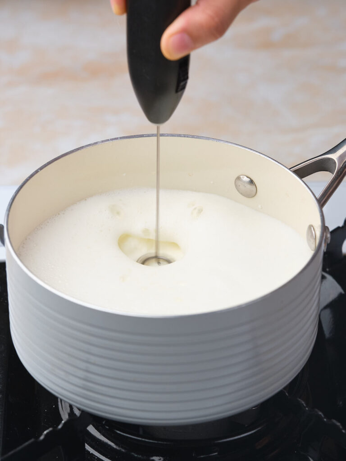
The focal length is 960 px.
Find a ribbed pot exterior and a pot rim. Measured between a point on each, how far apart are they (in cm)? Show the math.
Ribbed pot exterior: pixel (164, 345), depth ~ 49.2 cm
Pot rim: pixel (147, 315), depth ~ 48.1 cm
Gap across the image ~ 1.8 cm
Depth gap = 49.2 - 48.1 = 1.1 cm
Straight-line distance = sqrt(gap across the image**2 + depth gap**2) = sqrt(1.8**2 + 1.1**2) = 2.1 cm
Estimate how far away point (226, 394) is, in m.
0.521
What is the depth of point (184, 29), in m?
0.506
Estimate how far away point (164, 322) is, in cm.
48.3
